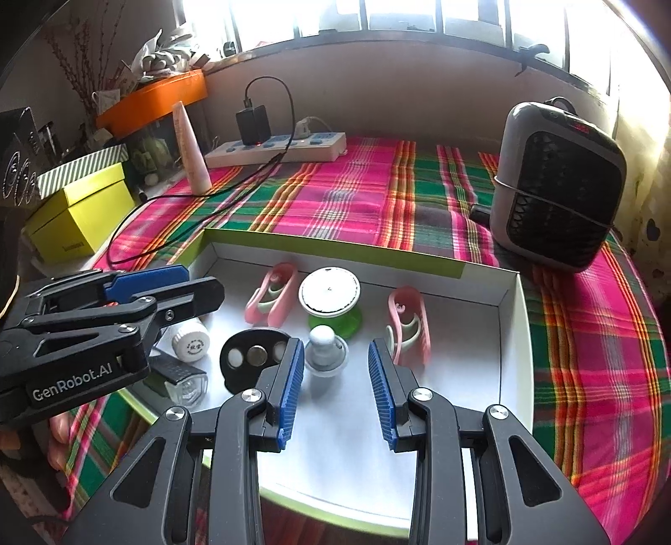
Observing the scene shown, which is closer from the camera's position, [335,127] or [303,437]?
[303,437]

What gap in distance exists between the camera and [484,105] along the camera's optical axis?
1.092 feet

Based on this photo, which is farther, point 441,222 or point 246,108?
point 246,108

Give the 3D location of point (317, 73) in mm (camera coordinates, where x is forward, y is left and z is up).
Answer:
(383, 32, 405)

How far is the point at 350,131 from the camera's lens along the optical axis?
17.89 inches

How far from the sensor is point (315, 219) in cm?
24.7

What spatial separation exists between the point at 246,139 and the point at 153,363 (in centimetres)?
39.4

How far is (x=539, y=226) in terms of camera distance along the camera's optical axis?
0.15 m

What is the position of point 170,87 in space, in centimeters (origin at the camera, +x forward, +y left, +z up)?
(31.6, 31.5, 37.4)

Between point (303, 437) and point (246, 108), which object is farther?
point (246, 108)

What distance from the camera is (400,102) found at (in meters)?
0.39

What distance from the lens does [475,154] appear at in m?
0.35

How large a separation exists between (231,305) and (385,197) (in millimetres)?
189

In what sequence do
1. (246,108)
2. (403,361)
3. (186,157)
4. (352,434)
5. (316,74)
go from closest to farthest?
(352,434) < (403,361) < (186,157) < (246,108) < (316,74)

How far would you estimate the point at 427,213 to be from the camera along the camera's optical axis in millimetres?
233

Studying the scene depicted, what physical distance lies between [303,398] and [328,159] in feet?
1.05

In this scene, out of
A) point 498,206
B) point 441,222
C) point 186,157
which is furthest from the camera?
point 186,157

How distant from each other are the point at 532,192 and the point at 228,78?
23.96 inches

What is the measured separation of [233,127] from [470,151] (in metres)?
0.51

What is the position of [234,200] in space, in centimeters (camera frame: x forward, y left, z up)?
(30.1, 12.6, 10.4)

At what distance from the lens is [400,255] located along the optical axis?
0.508 ft

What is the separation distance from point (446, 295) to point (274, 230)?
6.48 inches

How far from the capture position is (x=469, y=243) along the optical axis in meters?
0.20
